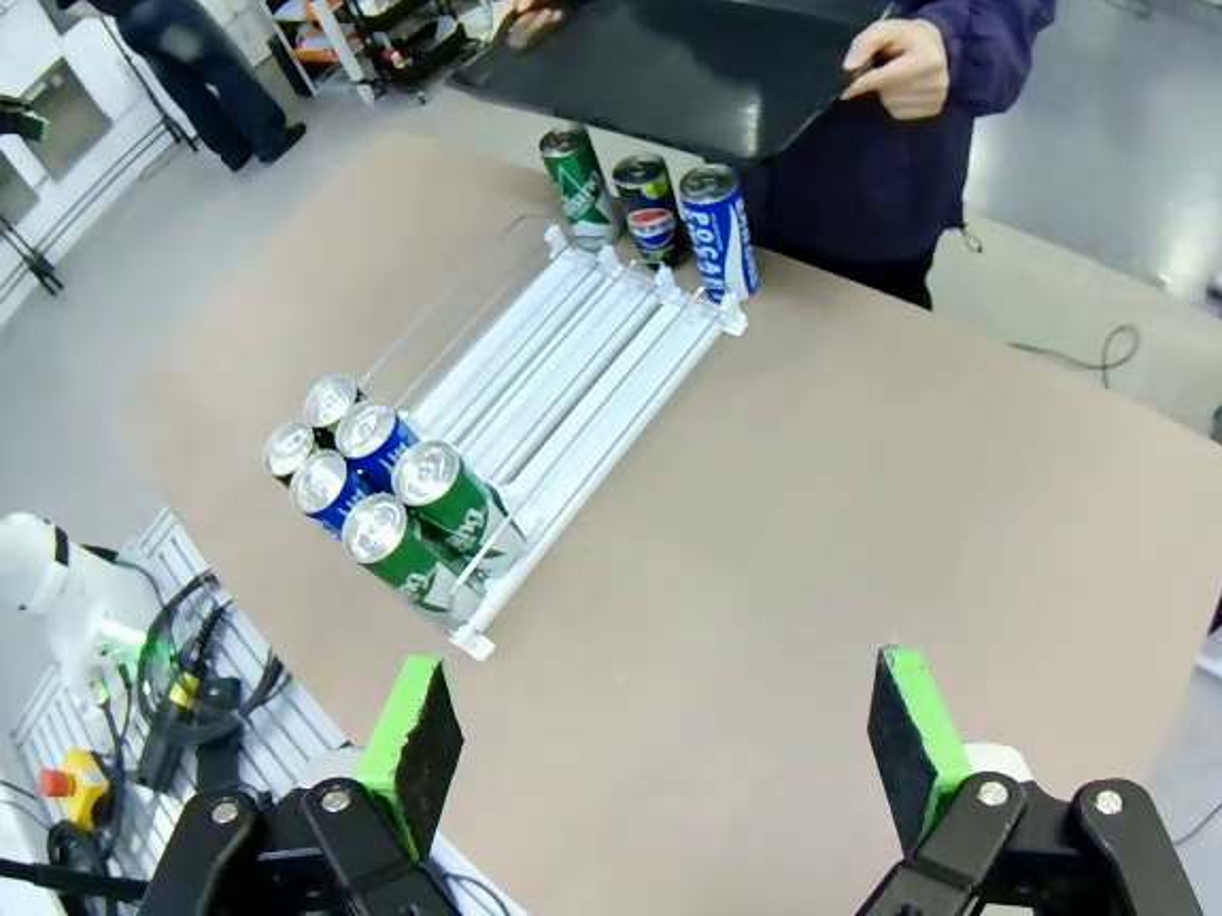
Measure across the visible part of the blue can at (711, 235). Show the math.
True size ≈ 5.0 cm
Edges: (691, 241), (746, 226)
Apparent size = √((746 − 691)² + (241 − 226)²) = 57 px
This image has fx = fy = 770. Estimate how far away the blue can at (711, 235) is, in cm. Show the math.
Distance = focal length × true size ÷ apparent size = 770 × 5.0 ÷ 57 = 67.5 cm
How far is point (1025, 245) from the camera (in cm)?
182.6
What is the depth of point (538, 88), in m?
0.650
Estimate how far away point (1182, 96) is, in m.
2.040
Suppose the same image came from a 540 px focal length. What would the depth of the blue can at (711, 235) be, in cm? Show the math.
Distance = focal length × true size ÷ apparent size = 540 × 5.0 ÷ 57 = 47.4 cm
